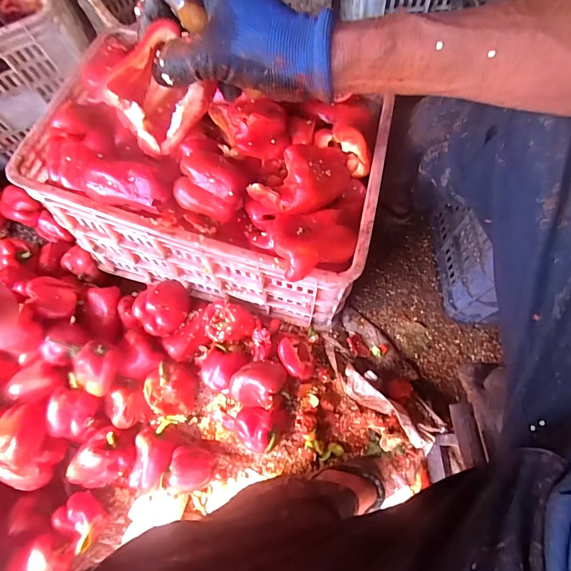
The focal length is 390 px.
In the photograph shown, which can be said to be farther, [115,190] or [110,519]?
[110,519]

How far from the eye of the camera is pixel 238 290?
68.3 cm

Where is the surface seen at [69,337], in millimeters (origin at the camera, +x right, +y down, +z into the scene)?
(-391, 94, 724)

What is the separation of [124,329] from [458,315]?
2.100 feet

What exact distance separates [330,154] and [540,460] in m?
0.423

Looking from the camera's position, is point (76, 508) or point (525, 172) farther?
point (76, 508)

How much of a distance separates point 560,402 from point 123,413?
0.650 meters

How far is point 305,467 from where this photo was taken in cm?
69.6

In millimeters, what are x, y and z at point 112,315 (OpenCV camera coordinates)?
(-326, 56, 749)

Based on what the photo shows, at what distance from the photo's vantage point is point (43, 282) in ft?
2.367

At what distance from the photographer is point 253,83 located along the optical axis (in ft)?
0.910

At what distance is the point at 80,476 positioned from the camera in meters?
0.671

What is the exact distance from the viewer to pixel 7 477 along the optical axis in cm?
66.2

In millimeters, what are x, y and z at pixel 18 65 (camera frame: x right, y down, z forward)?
(-522, -430, 767)

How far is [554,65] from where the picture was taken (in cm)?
25.6

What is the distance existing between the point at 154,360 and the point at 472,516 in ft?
1.859

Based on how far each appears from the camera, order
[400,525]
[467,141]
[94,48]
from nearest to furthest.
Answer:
[400,525] → [467,141] → [94,48]

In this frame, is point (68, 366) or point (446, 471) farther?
point (68, 366)

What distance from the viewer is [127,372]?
721 mm

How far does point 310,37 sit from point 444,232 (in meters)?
0.587

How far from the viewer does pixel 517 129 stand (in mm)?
352

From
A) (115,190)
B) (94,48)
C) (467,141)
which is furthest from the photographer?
(94,48)

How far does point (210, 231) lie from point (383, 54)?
0.320 metres
